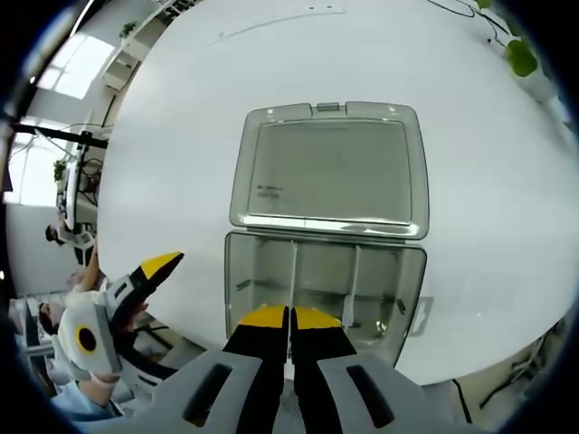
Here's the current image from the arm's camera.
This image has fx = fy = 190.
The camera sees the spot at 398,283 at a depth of 15.3 cm.
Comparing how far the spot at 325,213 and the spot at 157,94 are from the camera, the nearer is the spot at 325,213.
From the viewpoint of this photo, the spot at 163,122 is 26.4 cm away.
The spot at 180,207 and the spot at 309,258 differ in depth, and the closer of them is the spot at 309,258.
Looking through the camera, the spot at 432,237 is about 14.4 cm away.
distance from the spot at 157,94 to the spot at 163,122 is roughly 12.8 cm
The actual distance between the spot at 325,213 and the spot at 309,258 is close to 5.2 cm.
